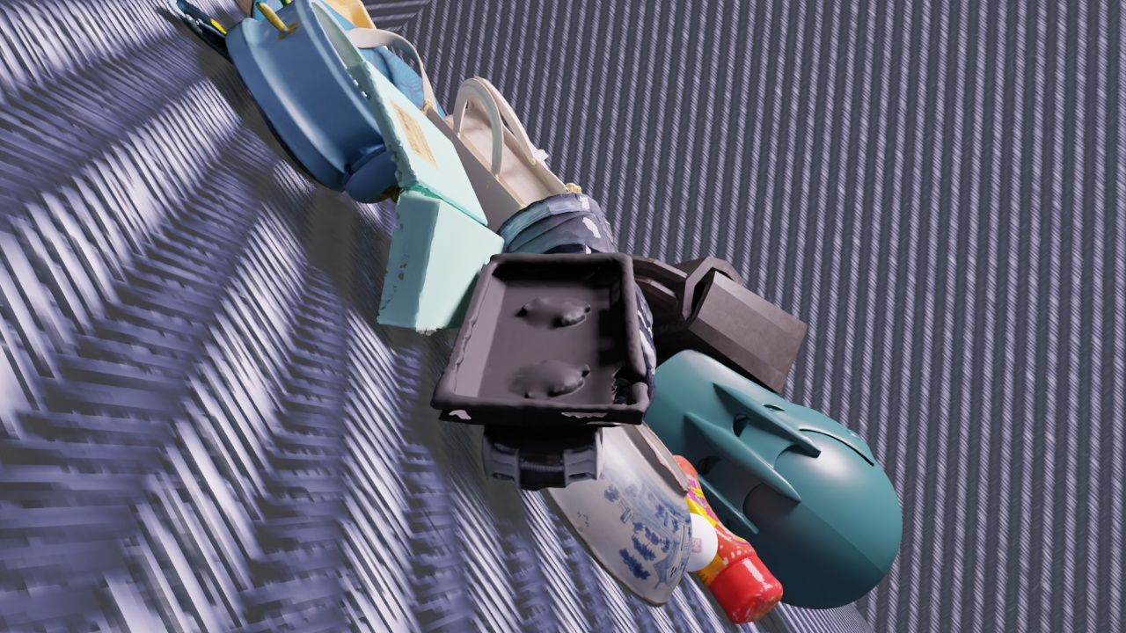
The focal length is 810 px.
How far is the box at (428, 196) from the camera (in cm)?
47.1
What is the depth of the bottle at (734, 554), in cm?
63.7
